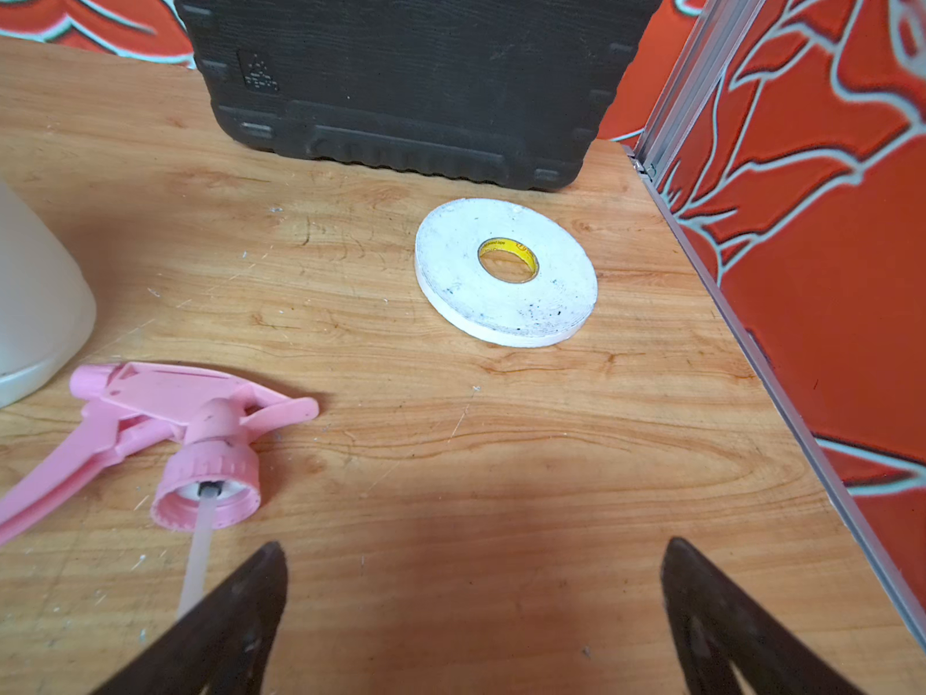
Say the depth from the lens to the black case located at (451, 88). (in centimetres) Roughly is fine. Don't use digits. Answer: twenty-five centimetres
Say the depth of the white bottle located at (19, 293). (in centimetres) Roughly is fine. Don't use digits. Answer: fourteen centimetres
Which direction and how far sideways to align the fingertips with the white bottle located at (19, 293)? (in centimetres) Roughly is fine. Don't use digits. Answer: left seventeen centimetres
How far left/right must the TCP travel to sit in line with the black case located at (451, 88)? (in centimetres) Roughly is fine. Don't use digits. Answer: left two centimetres
